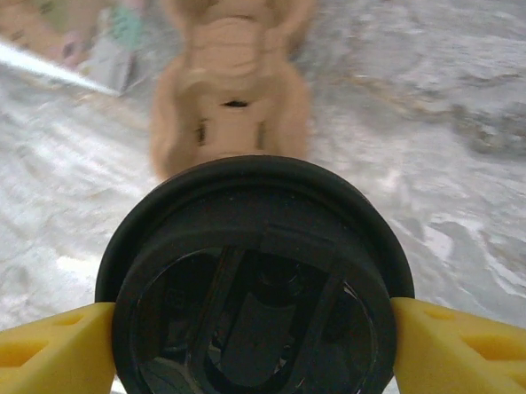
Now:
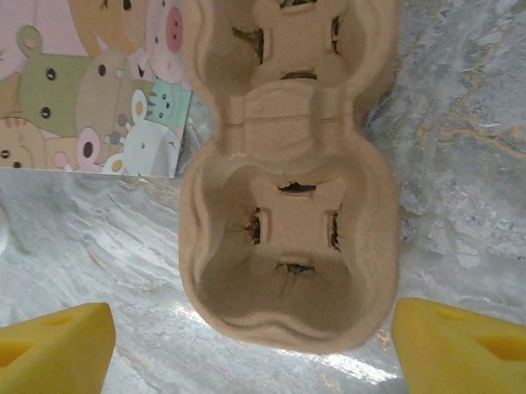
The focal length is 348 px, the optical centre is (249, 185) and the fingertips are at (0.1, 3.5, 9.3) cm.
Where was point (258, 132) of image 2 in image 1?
[218, 53]
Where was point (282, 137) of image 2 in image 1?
[236, 58]
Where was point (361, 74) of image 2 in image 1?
[292, 20]
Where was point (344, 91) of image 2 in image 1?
[279, 32]
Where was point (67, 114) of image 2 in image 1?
[60, 14]
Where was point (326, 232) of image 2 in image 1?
[254, 137]
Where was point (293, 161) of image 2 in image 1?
[242, 77]
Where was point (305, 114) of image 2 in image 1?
[253, 43]
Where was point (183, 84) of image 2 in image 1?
[137, 12]
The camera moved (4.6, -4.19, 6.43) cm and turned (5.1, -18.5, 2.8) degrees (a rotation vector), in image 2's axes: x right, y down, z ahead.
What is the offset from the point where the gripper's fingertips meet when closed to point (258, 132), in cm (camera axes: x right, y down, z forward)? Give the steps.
In image 1: (218, 53)
Lens distortion: small
Corrected for the turn = (218, 53) rotated by (-5.1, 18.5, -2.8) degrees = (326, 84)
Disparity in x = 326 - 258 = 68 px
Pixels from centre = 326 - 249 = 77 px
Depth = (focal length × move right - pixels from centre × move ahead) / disparity = (348 × 4.6 - 77 × 6.43) / 68 = (1600.8 - 495.11) / 68 = 1105.69 / 68 = 16.3 cm
Right of the camera = (x - centre x) × depth / focal length = (258 - 249) × 16.3 / 348 = 0.4 cm
Down from the camera = (y - centre y) × depth / focal length = (132 - 185) × 16.3 / 348 = -2.5 cm
Offset = (right, down, depth) - fingertips = (0.4, -2.5, 16.3) - (0.1, 3.5, 9.3) = (0.3, -6.0, 7.0) cm
If I closed now, would that point be between the fingertips? no
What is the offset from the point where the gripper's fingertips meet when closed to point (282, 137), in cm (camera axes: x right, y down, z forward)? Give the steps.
In image 1: (236, 58)
Lens distortion: small
Corrected for the turn = (236, 58) rotated by (-5.1, 18.5, -2.8) degrees = (344, 86)
Disparity in x = 344 - 282 = 62 px
Pixels from centre = 344 - 249 = 95 px
Depth = (focal length × move right - pixels from centre × move ahead) / disparity = (348 × 4.6 - 95 × 6.43) / 62 = (1600.8 - 610.85) / 62 = 989.95 / 62 = 16.0 cm
Right of the camera = (x - centre x) × depth / focal length = (282 - 249) × 16.0 / 348 = 1.5 cm
Down from the camera = (y - centre y) × depth / focal length = (137 - 185) × 16.0 / 348 = -2.2 cm
Offset = (right, down, depth) - fingertips = (1.5, -2.2, 16.0) - (0.1, 3.5, 9.3) = (1.4, -5.7, 6.7) cm
If I closed now, would that point be between the fingertips? no
